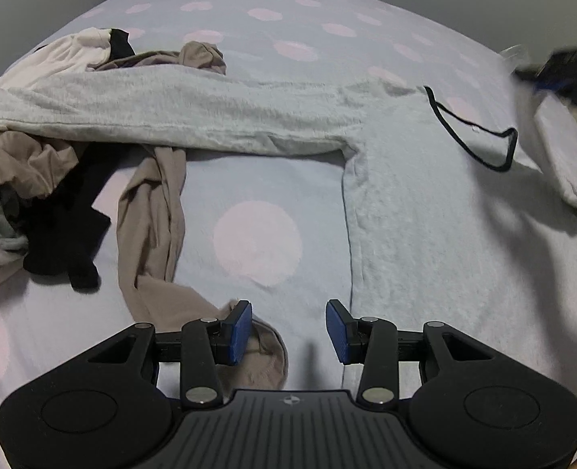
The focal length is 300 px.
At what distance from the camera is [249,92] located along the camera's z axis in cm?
29.2

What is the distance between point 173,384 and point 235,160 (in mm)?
191

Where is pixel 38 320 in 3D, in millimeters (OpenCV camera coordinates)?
(-185, 63, 159)

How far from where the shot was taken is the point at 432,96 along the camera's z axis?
0.370m

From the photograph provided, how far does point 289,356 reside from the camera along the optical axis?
0.615ft

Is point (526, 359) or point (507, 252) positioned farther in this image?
point (507, 252)

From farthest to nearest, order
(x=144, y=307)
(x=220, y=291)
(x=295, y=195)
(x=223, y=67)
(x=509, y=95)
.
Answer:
(x=509, y=95) → (x=223, y=67) → (x=295, y=195) → (x=220, y=291) → (x=144, y=307)

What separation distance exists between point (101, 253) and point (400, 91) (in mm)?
399

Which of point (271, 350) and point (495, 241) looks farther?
point (495, 241)

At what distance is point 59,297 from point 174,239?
0.338 feet

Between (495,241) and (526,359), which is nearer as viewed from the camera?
(526,359)

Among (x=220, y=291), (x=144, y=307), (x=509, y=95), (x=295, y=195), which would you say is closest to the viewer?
(x=144, y=307)

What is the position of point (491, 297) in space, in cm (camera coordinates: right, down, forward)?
(18.9, 5.9, 23.0)

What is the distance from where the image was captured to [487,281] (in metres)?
0.239

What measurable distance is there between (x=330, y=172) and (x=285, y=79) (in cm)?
16.0

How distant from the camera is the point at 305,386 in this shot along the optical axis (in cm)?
17.8

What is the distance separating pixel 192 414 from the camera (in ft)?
0.173

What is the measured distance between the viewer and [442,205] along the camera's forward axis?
0.902 feet

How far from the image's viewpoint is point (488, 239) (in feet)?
0.874

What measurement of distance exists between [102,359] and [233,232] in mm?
161

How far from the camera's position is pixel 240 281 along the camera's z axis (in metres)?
0.209

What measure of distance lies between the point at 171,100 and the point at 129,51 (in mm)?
184

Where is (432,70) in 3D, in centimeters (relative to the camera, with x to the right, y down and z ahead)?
(27.5, -31.6, 46.8)
